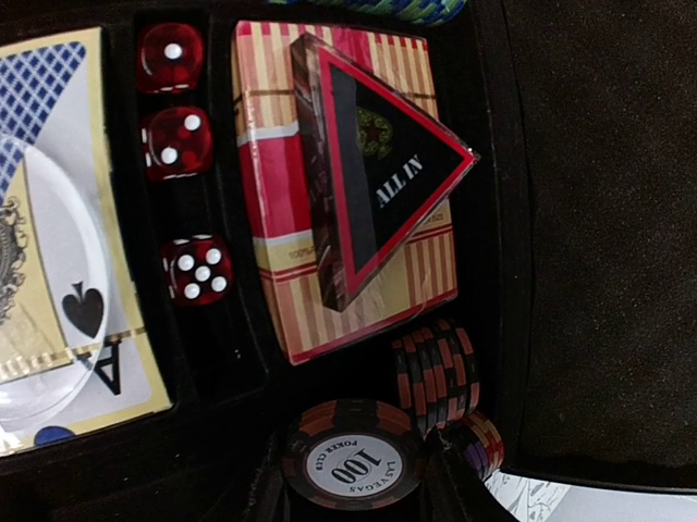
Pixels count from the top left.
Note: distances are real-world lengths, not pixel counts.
[INFO] Euclidean the spot at pixel (118, 14)–the spot at pixel (329, 320): 9.5cm.
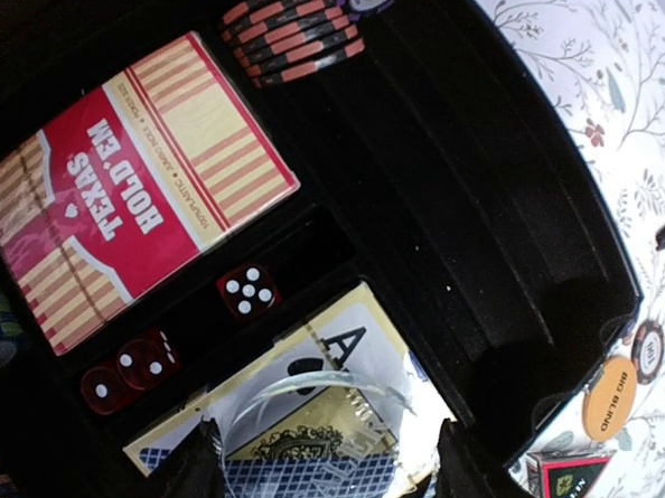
[INFO] Euclidean the spot at pixel (155, 215)–the spot at pixel (651, 364): 26.9cm.
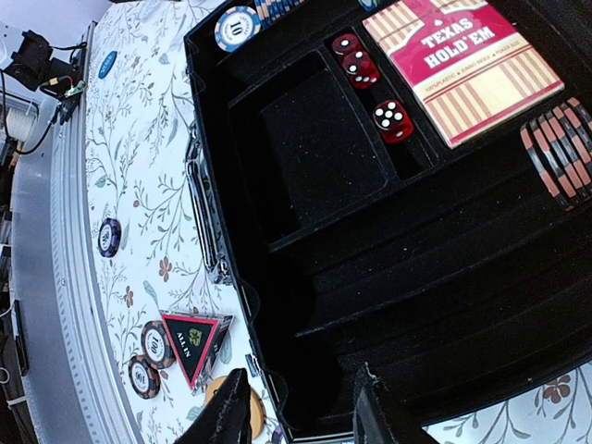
[INFO] Euclidean the spot at pixel (413, 203)–the spot at pixel (347, 268): 4.6cm.
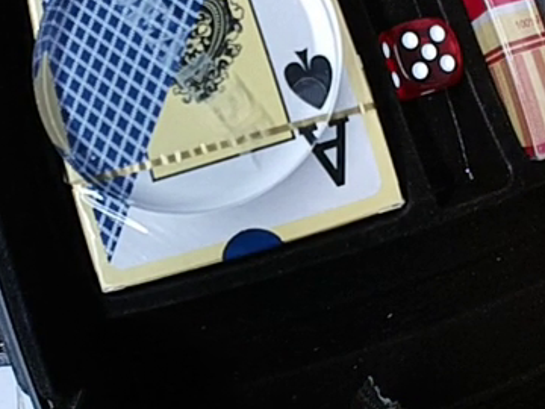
[INFO] Euclidean the spot at pixel (389, 14)–the spot at pixel (56, 214): 8.6cm.
